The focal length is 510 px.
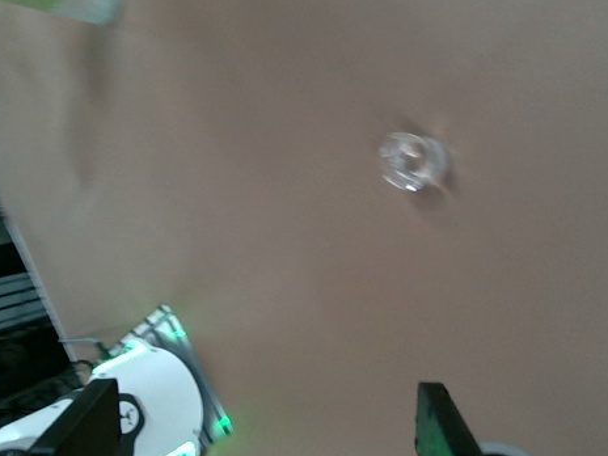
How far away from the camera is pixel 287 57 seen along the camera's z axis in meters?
0.559

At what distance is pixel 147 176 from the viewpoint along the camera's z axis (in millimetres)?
705

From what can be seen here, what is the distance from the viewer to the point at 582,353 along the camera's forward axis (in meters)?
0.440

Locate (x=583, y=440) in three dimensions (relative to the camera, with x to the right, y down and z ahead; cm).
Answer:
(24.7, 18.8, 44.9)

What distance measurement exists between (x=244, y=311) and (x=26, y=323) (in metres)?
1.218

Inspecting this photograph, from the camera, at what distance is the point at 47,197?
838 mm

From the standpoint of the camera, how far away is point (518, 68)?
1.427 feet

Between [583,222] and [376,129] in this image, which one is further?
[376,129]

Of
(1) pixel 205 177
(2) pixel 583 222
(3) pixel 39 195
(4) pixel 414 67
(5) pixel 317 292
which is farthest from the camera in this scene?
(3) pixel 39 195

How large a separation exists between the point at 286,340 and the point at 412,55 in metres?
0.351

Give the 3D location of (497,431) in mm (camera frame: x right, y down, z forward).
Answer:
(185, 195, 490)

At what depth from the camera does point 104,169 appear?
2.470ft

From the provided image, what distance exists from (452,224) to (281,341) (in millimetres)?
257

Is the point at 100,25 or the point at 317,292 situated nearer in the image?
the point at 317,292

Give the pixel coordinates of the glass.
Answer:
(414, 163)

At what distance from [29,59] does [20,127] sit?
117 mm

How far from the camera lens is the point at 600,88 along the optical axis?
15.88 inches

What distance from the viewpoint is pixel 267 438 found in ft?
2.135
